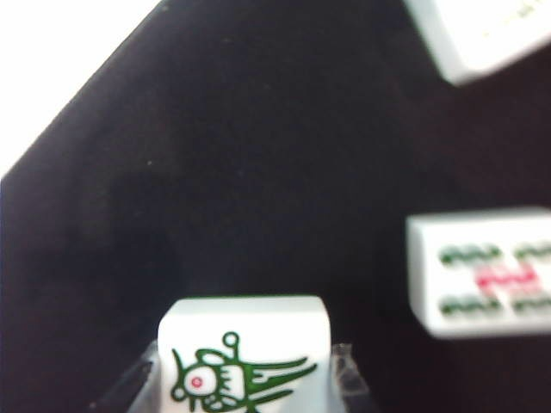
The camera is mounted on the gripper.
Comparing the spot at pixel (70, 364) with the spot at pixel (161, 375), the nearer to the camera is the spot at pixel (161, 375).
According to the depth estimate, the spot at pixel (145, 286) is 13.8 cm from the camera.
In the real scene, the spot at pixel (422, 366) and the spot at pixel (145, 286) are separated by 10.2 cm, point to point.
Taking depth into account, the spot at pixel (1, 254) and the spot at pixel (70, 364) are 4.7 cm apart.
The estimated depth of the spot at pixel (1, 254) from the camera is 13.8 cm.
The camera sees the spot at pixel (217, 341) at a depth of 9.9 cm.
